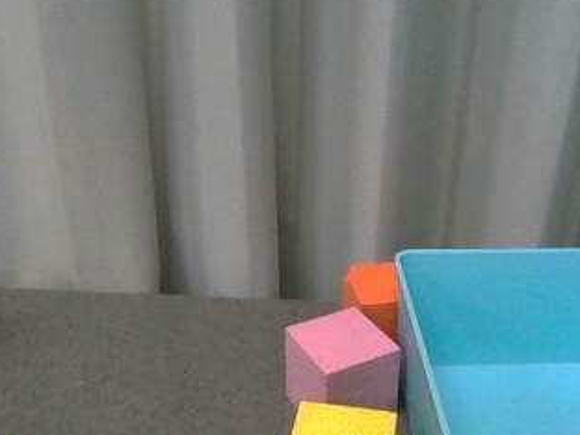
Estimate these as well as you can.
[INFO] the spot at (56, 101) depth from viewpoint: 60.1 cm.
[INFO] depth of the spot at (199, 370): 57.9 cm.
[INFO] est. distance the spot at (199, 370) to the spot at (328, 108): 24.5 cm.
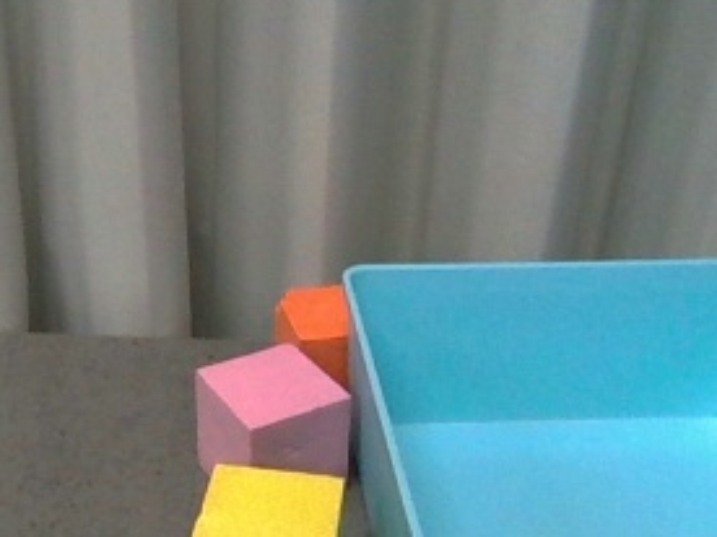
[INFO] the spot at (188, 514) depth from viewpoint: 52.5 cm.
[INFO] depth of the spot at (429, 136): 71.4 cm.
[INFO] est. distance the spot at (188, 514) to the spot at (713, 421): 31.6 cm.
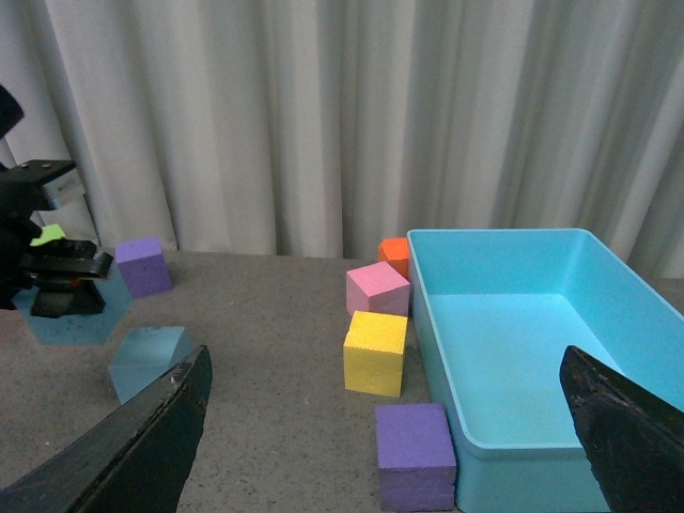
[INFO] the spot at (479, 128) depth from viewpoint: 60.0 cm.
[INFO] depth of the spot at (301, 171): 63.2 cm.
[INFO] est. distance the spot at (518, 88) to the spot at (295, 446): 50.7 cm.
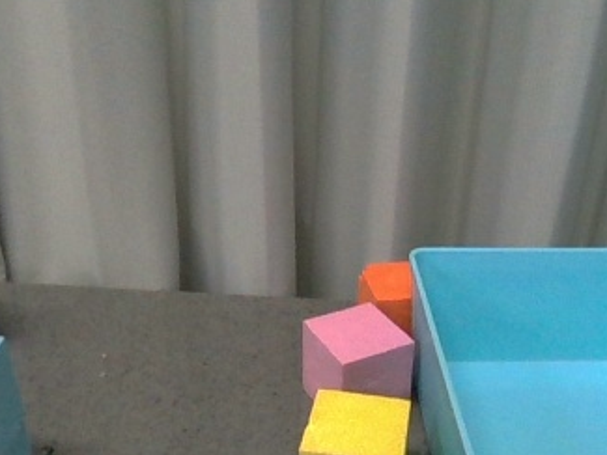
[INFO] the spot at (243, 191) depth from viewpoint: 65.8 cm.
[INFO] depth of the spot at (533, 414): 53.9 cm.
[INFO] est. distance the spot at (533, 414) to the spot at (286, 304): 24.7 cm.
